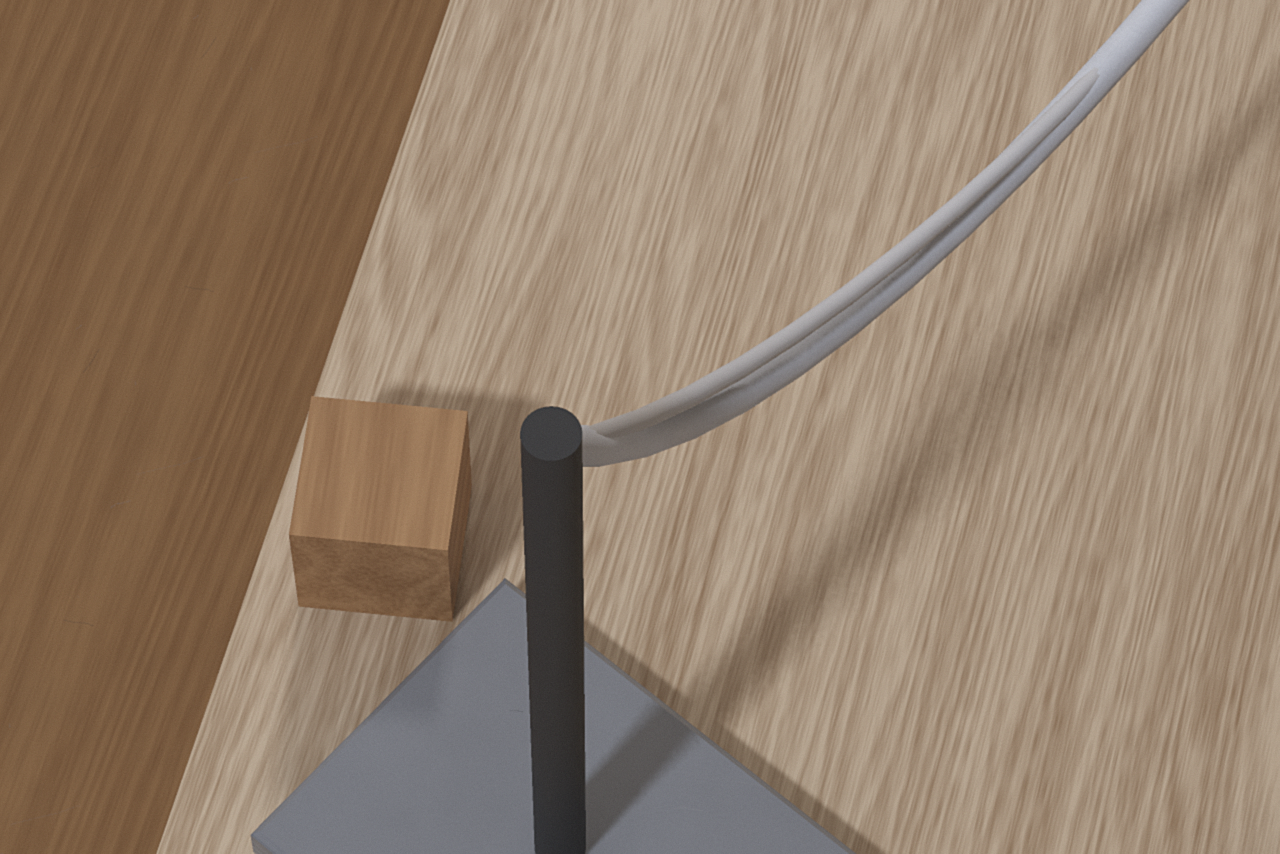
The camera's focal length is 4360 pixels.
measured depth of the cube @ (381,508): 1124 millimetres.
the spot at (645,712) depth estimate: 1126 millimetres.
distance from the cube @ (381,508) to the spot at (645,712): 86 millimetres.
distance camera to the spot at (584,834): 1095 millimetres.
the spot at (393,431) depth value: 1135 millimetres.
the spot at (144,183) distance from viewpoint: 2172 millimetres.
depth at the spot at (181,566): 2068 millimetres.
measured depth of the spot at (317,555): 1129 millimetres.
